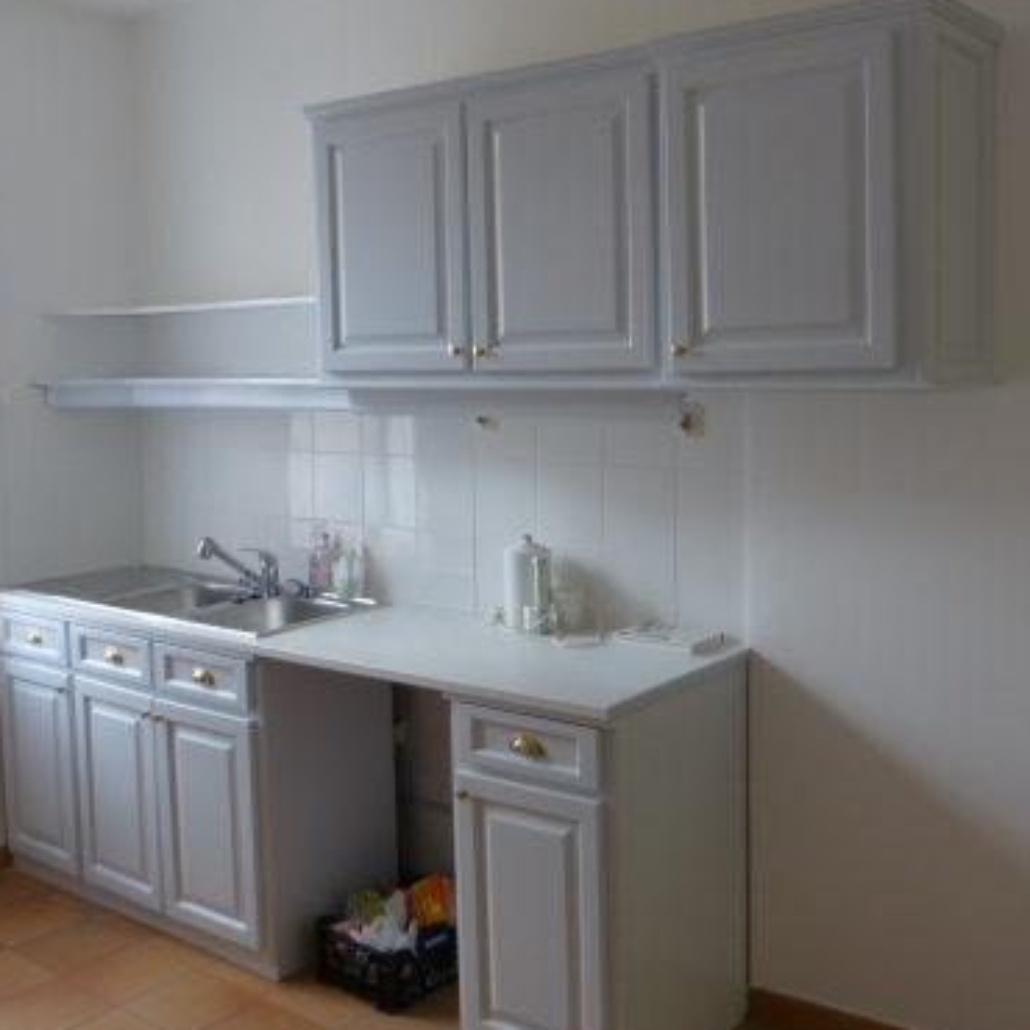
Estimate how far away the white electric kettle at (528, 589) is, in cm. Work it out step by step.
Endpoints: (528, 534), (528, 633)
True span ≈ 25.2 cm
Apparent span = 633 − 534 = 99 px
Focal length ≈ 1290 px
Depth = focal length × true span / apparent span = 1290 × 25.2 / 99 = 328.4 cm
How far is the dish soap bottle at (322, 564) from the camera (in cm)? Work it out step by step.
Endpoints: (327, 531), (317, 591)
True span ≈ 18.1 cm
Apparent span = √((327 − 317)² + (591 − 531)²) = 61 px
Depth = focal length × true span / apparent span = 1290 × 18.1 / 61 = 382.8 cm
